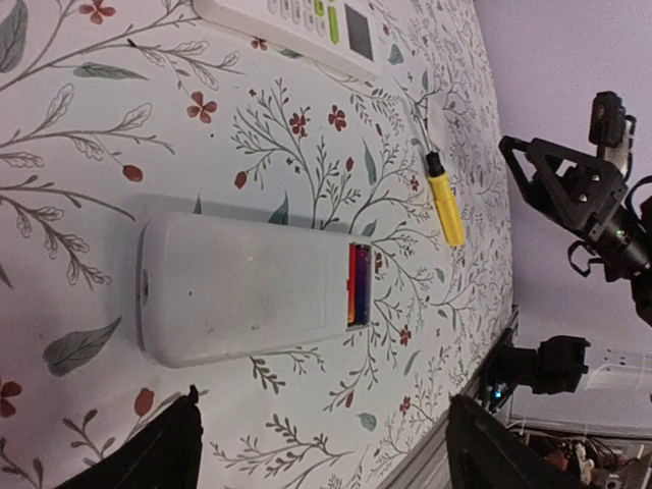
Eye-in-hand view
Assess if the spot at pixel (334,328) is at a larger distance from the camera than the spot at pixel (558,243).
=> No
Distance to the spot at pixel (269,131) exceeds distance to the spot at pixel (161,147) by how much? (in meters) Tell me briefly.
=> About 0.042 meters further away.
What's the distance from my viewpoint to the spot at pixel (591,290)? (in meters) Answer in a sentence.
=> It's about 0.569 meters away.
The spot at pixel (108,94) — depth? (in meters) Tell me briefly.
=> Close to 0.101 meters.
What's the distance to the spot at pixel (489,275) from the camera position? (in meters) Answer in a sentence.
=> The spot at pixel (489,275) sits about 0.468 meters away.
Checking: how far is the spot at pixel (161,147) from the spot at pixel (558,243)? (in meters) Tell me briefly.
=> 0.720 meters
